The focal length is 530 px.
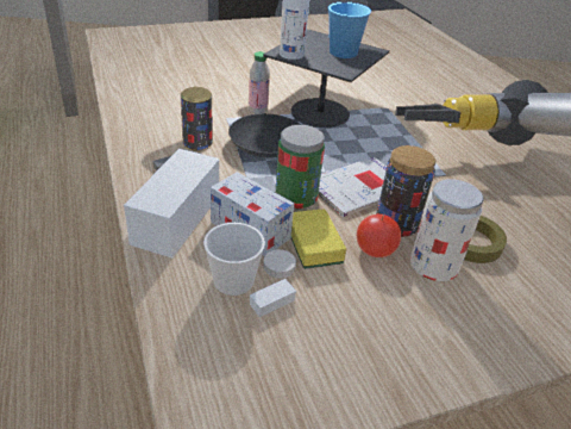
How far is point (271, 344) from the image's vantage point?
29.44 inches

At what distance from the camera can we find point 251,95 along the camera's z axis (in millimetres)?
1250

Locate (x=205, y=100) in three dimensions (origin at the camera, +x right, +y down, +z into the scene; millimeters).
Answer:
(-163, -230, 1058)

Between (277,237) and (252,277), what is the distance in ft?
0.350

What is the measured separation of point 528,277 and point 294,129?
1.530 ft

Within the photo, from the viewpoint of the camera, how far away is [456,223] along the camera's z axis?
0.790m

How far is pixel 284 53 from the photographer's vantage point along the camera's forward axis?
1.144 metres

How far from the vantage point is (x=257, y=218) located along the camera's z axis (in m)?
0.850

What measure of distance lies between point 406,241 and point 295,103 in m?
0.523

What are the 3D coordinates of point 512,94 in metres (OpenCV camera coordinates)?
(0.457, -0.243, 1.085)

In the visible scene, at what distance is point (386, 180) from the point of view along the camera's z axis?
908mm

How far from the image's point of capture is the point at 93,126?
2.403 metres

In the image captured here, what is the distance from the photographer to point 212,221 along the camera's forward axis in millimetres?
939

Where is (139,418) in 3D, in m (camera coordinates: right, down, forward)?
(-0.366, 0.510, 1.321)

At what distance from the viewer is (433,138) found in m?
1.238

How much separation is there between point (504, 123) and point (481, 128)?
4.7cm
